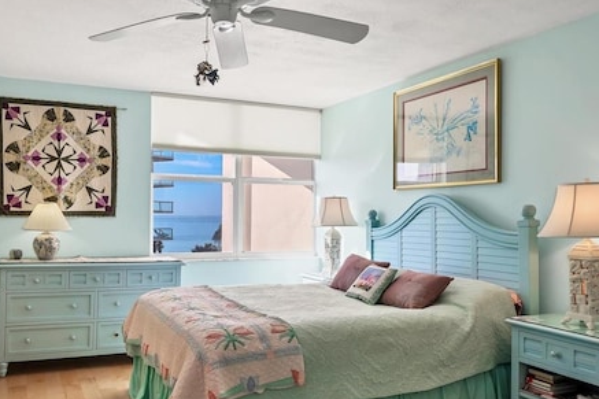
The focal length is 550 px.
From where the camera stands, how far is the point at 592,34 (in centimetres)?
329

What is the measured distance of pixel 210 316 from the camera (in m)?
2.86

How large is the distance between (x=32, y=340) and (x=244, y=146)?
2.67m

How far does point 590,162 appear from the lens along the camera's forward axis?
329cm

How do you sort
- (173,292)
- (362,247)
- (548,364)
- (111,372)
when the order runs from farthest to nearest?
(362,247) → (111,372) → (173,292) → (548,364)

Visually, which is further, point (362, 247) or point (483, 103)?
point (362, 247)

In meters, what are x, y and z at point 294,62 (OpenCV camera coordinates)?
(-0.05, -1.02, 4.14)

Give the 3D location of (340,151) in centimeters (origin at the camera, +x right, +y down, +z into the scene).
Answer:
(40, -48, 557)

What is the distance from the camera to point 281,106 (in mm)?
5726

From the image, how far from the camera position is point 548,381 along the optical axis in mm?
2969

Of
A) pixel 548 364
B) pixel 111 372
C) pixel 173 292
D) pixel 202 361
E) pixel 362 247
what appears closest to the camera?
pixel 202 361

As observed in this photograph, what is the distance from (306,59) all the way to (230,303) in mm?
1911

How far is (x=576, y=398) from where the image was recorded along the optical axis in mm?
2862

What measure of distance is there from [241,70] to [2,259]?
252 cm

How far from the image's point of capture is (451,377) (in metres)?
3.09

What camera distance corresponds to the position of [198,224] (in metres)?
5.41

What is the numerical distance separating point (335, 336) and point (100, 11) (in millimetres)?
2195

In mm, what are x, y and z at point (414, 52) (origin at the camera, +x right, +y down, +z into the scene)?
(791, -1019, 3943)

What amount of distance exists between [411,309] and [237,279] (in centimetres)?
251

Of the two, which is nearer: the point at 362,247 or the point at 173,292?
the point at 173,292

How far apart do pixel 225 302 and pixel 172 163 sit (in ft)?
7.81

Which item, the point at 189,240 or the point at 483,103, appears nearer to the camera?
the point at 483,103

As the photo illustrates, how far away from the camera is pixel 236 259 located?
18.0 ft
